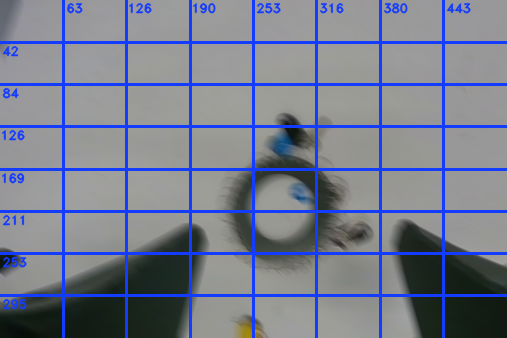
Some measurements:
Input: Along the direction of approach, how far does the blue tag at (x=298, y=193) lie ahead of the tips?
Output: Around 194 millimetres forward.
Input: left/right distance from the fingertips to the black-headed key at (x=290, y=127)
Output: Estimate: 12 millimetres left.
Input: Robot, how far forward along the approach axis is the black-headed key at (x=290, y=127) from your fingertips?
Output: Approx. 273 millimetres.
